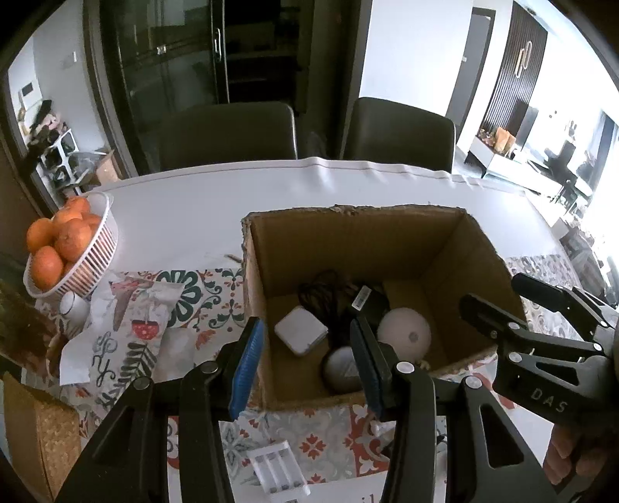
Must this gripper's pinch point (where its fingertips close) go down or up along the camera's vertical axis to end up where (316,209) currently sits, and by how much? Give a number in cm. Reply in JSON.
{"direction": "up", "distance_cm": 7.9}

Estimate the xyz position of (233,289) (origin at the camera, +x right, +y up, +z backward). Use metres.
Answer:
(-0.100, -0.037, -0.316)

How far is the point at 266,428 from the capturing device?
0.712 feet

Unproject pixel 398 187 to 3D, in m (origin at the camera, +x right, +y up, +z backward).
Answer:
(0.200, 0.165, -0.475)

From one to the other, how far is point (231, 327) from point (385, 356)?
0.240 meters

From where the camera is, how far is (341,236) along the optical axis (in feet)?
0.723

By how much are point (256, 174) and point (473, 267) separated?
0.433m

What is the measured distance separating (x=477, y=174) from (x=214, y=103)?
261.0 cm

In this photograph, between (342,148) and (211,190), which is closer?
(211,190)

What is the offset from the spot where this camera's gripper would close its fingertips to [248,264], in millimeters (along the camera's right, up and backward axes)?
(-41, 34, -34)

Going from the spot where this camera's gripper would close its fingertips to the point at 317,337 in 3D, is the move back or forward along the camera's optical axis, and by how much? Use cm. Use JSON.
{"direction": "forward", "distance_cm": 10.9}

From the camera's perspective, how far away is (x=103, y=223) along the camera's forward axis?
0.285m

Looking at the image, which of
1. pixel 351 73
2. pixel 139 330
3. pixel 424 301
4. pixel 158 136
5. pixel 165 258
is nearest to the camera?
pixel 139 330

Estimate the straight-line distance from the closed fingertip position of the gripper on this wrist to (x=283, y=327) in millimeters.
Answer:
124

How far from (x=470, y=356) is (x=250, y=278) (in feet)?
0.847

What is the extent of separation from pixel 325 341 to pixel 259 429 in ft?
0.433

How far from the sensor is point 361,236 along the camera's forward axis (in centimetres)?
22.5

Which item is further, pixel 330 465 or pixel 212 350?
pixel 212 350

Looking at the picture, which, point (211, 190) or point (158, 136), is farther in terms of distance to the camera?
point (158, 136)

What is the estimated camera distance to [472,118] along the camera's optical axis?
6.110 feet

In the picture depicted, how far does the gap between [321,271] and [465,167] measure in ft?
9.184

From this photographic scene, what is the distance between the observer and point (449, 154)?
2.105ft

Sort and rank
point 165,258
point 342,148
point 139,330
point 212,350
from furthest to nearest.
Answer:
point 342,148
point 165,258
point 212,350
point 139,330

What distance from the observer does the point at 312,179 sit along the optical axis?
467mm

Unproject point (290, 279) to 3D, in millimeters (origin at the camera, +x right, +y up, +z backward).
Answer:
(-18, -19, -271)

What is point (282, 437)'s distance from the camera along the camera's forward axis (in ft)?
0.694

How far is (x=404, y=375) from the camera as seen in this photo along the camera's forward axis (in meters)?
0.070
